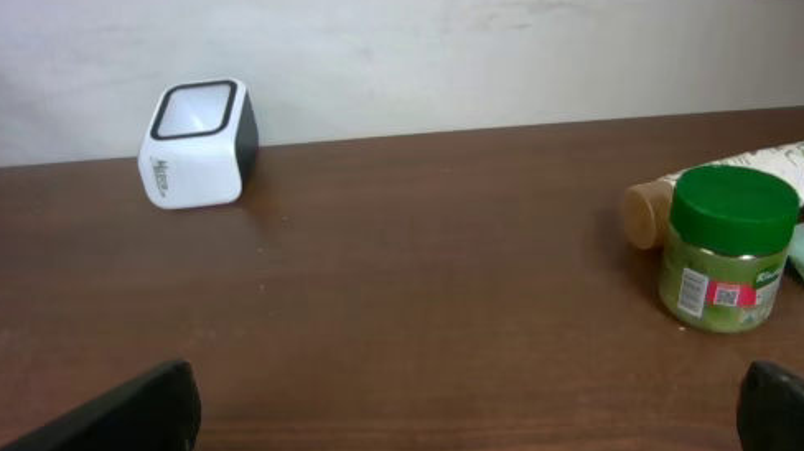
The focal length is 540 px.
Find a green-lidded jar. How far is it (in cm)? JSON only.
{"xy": [735, 204], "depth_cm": 29.5}
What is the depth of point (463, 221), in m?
0.45
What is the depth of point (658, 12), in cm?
57.1
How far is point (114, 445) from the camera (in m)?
0.07
